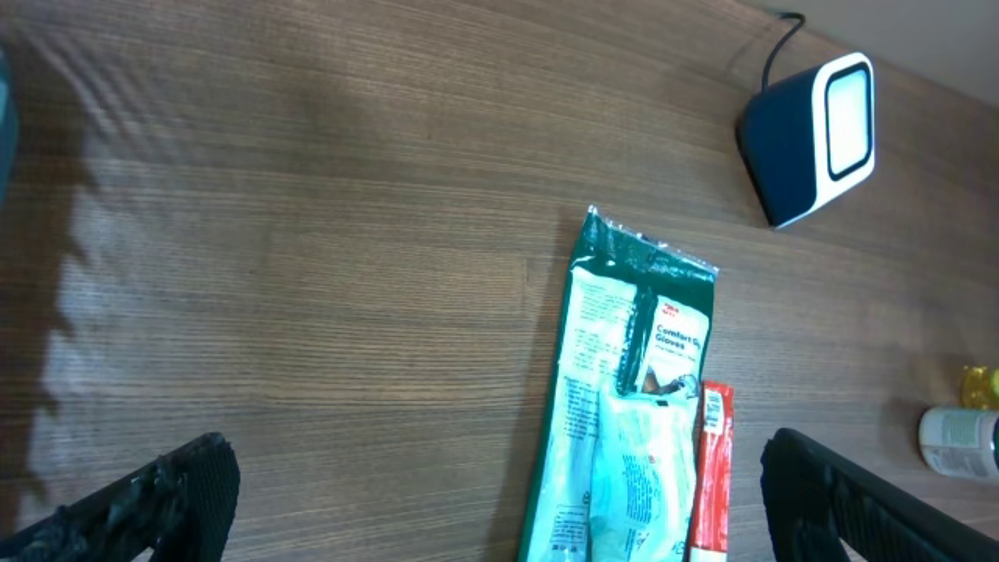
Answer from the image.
Input: Down or up in the picture: which way must the green packet @ (609, 509) go to end up at the barcode @ (712, 397)?
1. down
2. up
Output: 2. up
Input: Pick right or left: where are the gripper jaws relative to the green packet @ (609, 509) in the photo?
1. right
2. left
Output: 2. left
Input: In which horizontal direction in the image should the gripper be moved to line up with the barcode @ (712, 397)?
1. left
2. right
Output: 2. right
Input: Is a 500 millimetres forward movement of the gripper going to undershoot the barcode @ (712, 397) with the fingertips?
1. No
2. Yes
Output: 1. No
